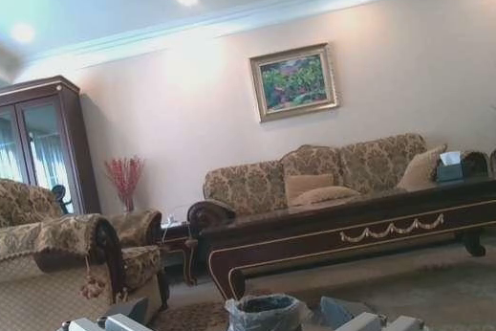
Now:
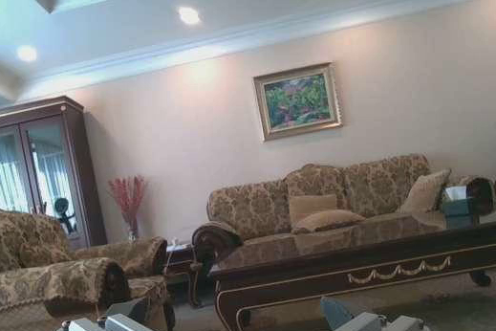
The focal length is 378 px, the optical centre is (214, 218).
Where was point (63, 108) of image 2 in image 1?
[59, 88]
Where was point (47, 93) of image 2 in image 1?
[43, 75]
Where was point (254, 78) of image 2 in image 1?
[250, 59]
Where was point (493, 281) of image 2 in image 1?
[488, 251]
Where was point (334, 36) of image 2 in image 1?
[330, 17]
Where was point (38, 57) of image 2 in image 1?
[34, 37]
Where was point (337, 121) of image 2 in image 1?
[334, 101]
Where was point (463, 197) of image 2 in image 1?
[457, 162]
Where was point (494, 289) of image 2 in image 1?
[488, 257]
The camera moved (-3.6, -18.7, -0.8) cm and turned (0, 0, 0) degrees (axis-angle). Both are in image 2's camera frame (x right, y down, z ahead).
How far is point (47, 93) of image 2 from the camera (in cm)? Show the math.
Match in image 1: (43, 75)
Lens distortion: small
With the camera's turn undone = (43, 75) rotated by (0, 0, 0) degrees = (43, 75)
Disparity in y = 75 - 93 = -18 px
Pixels from centre = 75 - 218 = -143 px
Depth = (focal length · move down - pixels from centre · move ahead) / disparity = (378 · (-18.7) - (-143) · (-0.8)) / (-18) = (-7068.6 - 114.4) / (-18) = -7183 / (-18) = 399.1 cm
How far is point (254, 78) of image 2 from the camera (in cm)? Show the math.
Match in image 1: (250, 59)
Lens distortion: small
With the camera's turn undone = (250, 59) rotated by (0, 0, 0) degrees = (250, 59)
Disparity in y = 59 - 78 = -19 px
Pixels from centre = 59 - 218 = -159 px
Depth = (focal length · move down - pixels from centre · move ahead) / disparity = (378 · (-18.7) - (-159) · (-0.8)) / (-19) = (-7068.6 - 127.2) / (-19) = -7195.8 / (-19) = 378.7 cm
